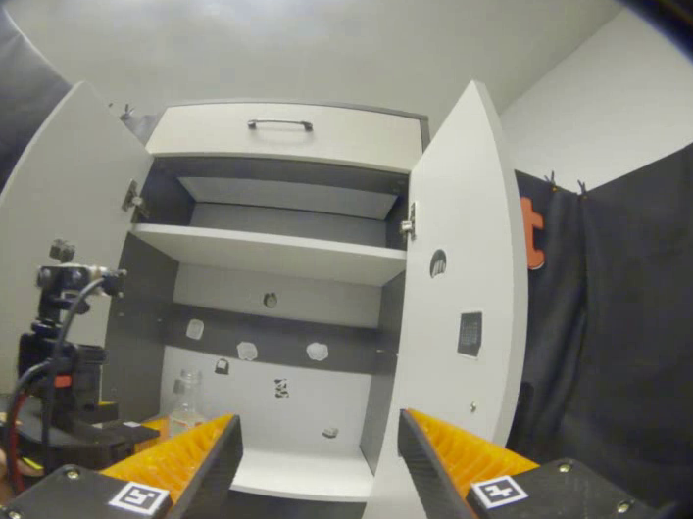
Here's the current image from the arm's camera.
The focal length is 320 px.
Depth to the bottle at (184, 399), please. [inches] Answer in JSON.

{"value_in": 23.9}

Distance of point (218, 245) relative to the bottle at (184, 399), in inches? Answer in JSON.

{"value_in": 17.7}

Checking: how far is point (165, 145) from point (520, 252), in inches? Answer in JSON.

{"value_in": 23.0}

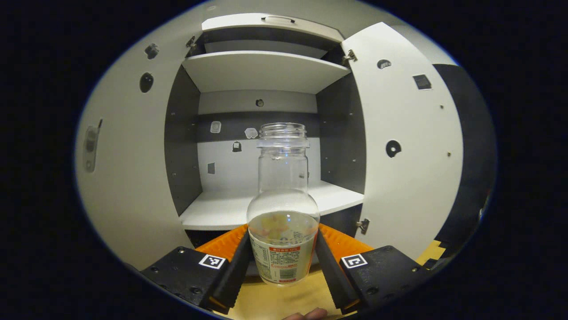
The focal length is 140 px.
Depth to the bottle at (283, 209), please. [inches] Answer in JSON.

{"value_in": 3.9}

Distance of the cabinet at (262, 71) relative to point (191, 214), in inches? Answer in JSON.

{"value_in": 19.0}

Checking: how far is point (390, 95) from the bottle at (283, 209), in inches? Answer in JSON.

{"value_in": 13.1}

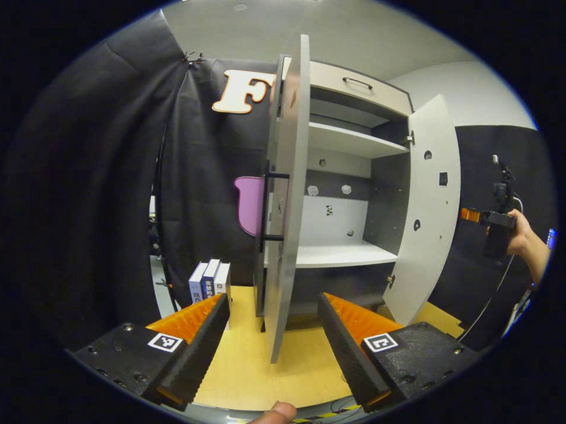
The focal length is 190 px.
Depth to point (319, 228), please. [inches] Answer in JSON.

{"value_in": 31.4}

Distance of the grey cabinet at (346, 253) relative to point (333, 161), in inches? Answer in JSON.

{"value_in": 17.2}

Checking: how far is point (319, 228) from point (196, 92), in inches? Answer in JSON.

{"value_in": 35.9}

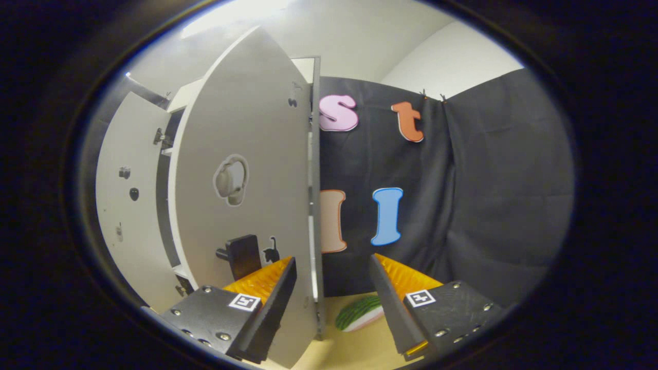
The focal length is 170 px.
Depth to point (351, 81), please. [inches] Answer in JSON.

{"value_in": 29.8}

Distance of point (351, 81) relative to point (398, 187), in inches? Answer in JSON.

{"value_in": 28.5}

Checking: how far is point (442, 189) from point (435, 154), in inches? Answer in JSON.

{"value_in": 9.1}

